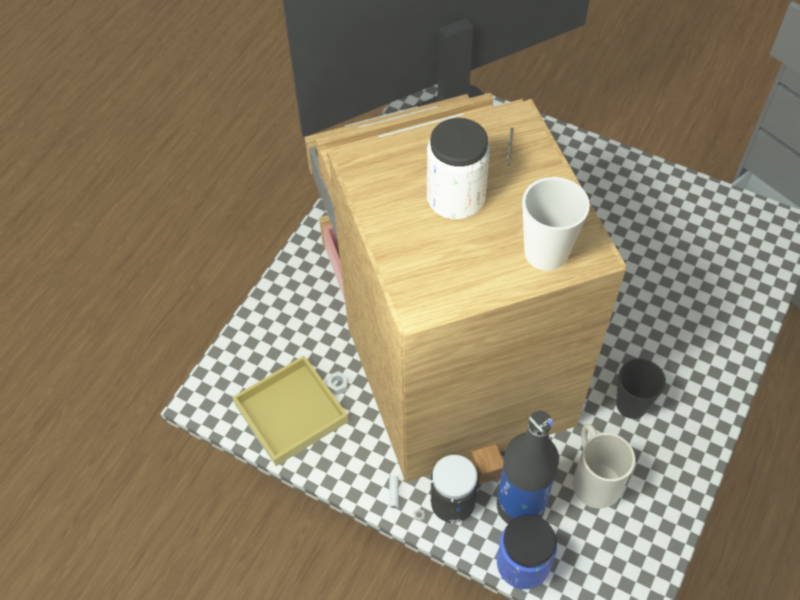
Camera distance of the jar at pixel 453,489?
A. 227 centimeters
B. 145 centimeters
B.

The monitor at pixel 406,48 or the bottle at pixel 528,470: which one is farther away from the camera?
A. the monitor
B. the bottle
A.

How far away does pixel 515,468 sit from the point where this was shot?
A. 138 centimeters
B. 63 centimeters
A.

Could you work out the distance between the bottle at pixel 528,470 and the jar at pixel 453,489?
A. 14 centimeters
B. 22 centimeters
A.

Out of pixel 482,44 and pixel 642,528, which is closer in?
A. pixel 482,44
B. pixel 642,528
B.

